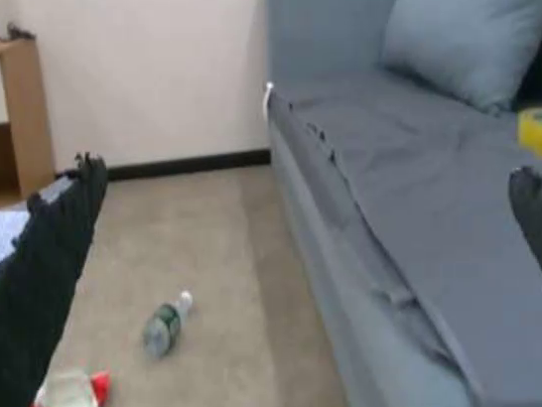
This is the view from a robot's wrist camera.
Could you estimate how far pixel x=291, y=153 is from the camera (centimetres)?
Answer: 115.8 centimetres.
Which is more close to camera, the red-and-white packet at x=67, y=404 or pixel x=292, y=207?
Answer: The red-and-white packet at x=67, y=404.
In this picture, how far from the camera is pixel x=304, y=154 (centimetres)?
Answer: 102.5 centimetres.
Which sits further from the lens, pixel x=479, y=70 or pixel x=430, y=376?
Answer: Pixel x=479, y=70.
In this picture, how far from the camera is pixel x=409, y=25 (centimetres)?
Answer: 141.5 centimetres.
